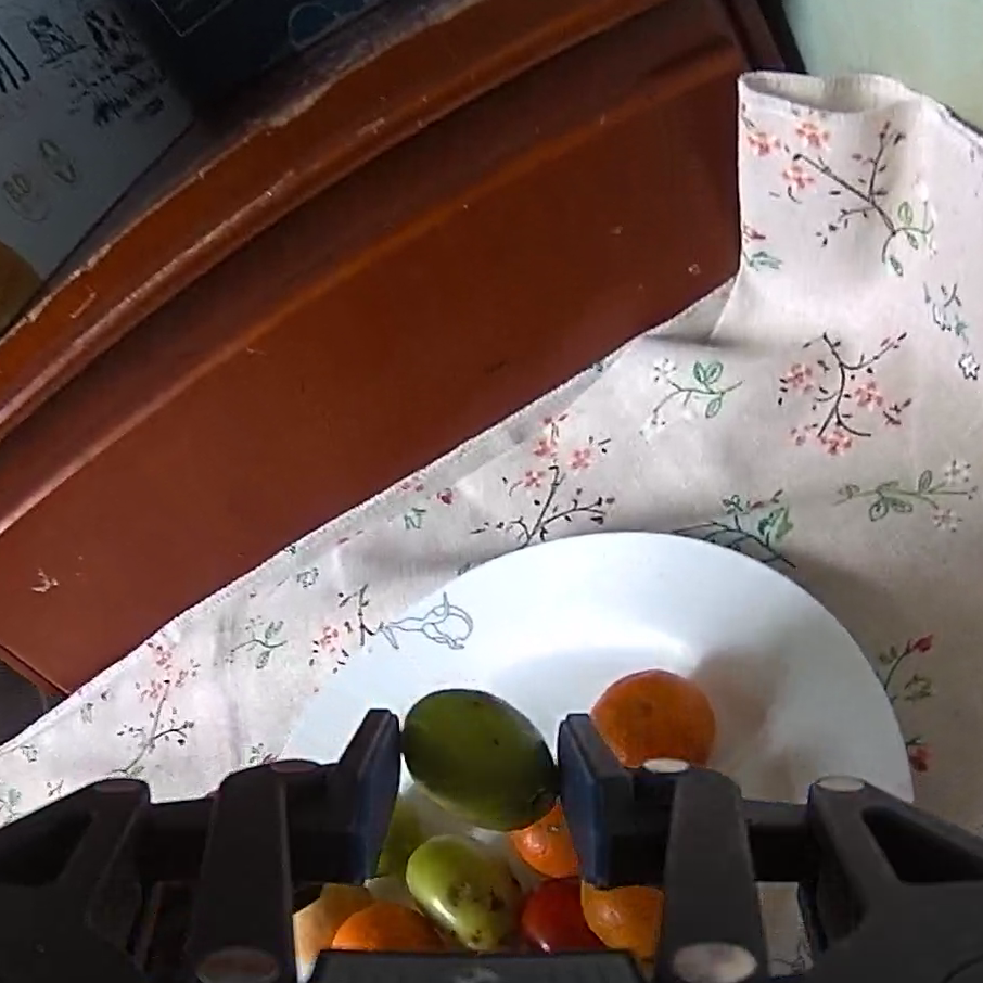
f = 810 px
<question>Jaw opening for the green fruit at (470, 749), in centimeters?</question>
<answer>A grasp on the green fruit at (470, 749) requires a jaw opening of about 2.9 centimeters.</answer>
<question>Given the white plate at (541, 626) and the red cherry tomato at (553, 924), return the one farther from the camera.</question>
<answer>Ranking the white plate at (541, 626) and the red cherry tomato at (553, 924) by depth, the farther comes out as the white plate.</answer>
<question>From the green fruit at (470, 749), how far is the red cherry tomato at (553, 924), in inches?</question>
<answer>The actual distance between the green fruit at (470, 749) and the red cherry tomato at (553, 924) is close to 3.0 inches.</answer>
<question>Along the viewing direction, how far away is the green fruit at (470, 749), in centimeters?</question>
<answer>From the lens, the green fruit at (470, 749) is about 13.5 centimeters away.</answer>
